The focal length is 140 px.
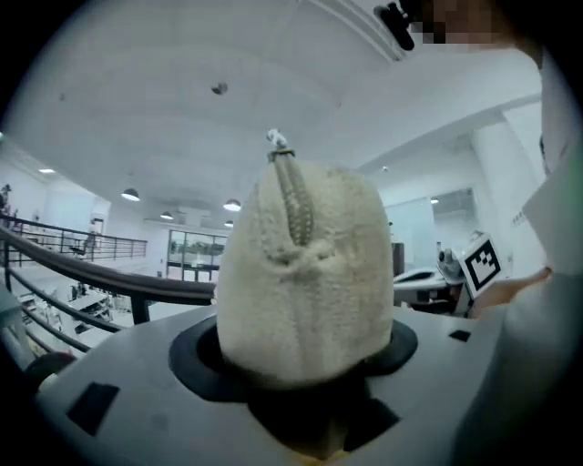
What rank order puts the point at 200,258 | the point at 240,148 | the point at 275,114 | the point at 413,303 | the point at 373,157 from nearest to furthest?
the point at 413,303, the point at 373,157, the point at 275,114, the point at 240,148, the point at 200,258

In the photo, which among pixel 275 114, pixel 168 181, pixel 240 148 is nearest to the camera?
pixel 275 114

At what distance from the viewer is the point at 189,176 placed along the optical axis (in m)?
3.605

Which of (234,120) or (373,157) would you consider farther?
(234,120)

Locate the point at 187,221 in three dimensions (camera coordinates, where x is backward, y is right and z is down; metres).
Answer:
(-4.916, -4.473, -0.457)

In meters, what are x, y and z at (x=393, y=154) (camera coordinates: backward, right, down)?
(-1.157, 1.043, -0.829)

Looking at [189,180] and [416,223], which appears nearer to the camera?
[416,223]

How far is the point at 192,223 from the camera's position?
16.505 ft

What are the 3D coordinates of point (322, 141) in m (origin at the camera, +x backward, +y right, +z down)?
(-2.133, 0.485, -1.597)

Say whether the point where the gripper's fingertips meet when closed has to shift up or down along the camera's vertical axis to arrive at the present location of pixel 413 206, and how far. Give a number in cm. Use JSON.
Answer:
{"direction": "up", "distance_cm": 60.7}

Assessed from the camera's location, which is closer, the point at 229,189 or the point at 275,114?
the point at 275,114

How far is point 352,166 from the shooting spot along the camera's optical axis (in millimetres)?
1576

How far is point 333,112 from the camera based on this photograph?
184.5cm

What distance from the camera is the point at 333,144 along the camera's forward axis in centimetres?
188.6

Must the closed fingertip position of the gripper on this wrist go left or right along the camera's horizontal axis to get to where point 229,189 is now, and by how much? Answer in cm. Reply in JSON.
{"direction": "left", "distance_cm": 237.2}

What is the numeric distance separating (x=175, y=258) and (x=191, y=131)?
554.8 centimetres

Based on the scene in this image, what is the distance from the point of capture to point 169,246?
5032 millimetres

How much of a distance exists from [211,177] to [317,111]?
11.697 ft

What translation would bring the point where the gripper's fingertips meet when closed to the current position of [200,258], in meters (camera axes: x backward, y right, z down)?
(-5.459, -4.289, 1.163)

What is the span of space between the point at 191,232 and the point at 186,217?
0.767 meters

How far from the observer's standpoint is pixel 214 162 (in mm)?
3233

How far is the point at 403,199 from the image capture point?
2.549m

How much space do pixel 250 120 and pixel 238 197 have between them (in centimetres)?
339.0

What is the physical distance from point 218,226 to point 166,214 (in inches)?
89.46

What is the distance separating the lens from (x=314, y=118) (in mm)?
2115

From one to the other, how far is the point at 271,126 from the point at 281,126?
7.93 inches

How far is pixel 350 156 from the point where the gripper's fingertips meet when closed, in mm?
1985
